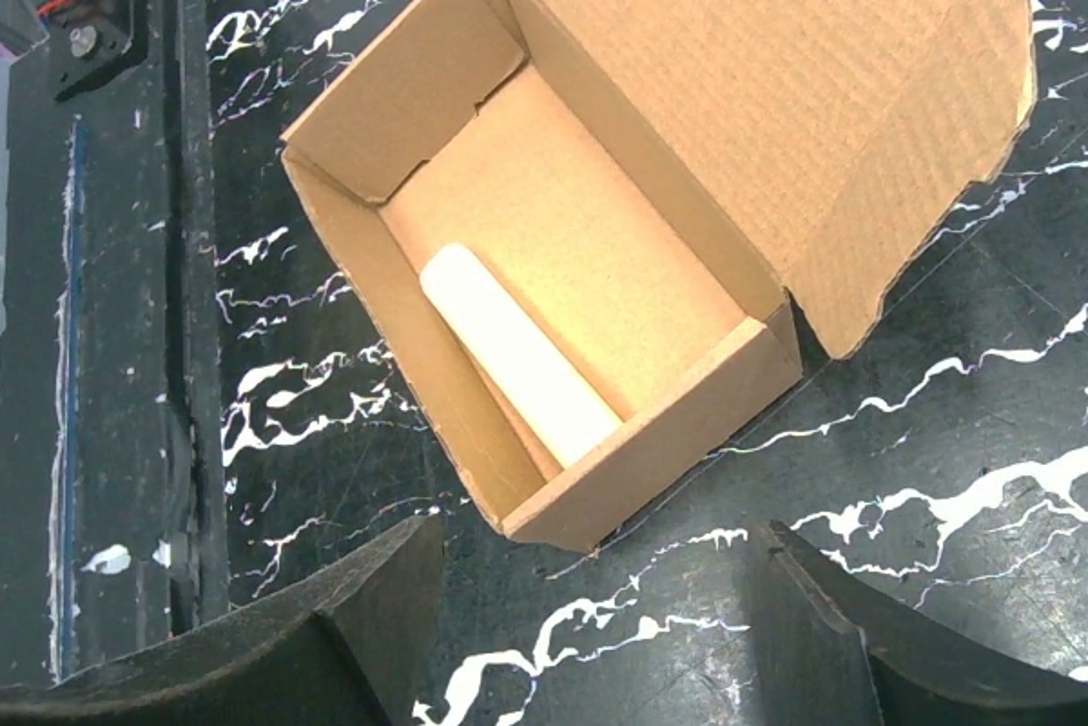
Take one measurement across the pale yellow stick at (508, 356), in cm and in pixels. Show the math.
Physical span: about 2.3 cm
Edges: (488, 374), (539, 330)
Span in the image = sqrt((539 - 488)^2 + (374 - 330)^2) = 67 px
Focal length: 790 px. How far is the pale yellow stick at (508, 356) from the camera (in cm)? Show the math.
Distance from the camera = focal length * physical span / span in the image = 790 * 2.3 / 67 = 27.1 cm
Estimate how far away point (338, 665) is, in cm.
9.7
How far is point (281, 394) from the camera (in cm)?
33.1
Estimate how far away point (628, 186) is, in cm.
28.4
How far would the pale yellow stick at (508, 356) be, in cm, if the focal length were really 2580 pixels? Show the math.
Distance from the camera = focal length * physical span / span in the image = 2580 * 2.3 / 67 = 88.6 cm
